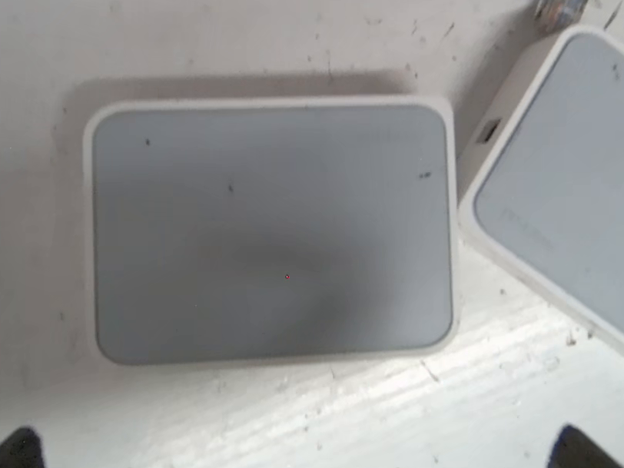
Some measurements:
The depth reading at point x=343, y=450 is 178mm.
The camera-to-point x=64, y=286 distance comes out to 162mm.
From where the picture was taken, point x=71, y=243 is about 161mm away.
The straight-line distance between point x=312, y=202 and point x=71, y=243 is 77mm.
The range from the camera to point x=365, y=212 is 148mm.
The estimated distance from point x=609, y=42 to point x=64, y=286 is 178mm.
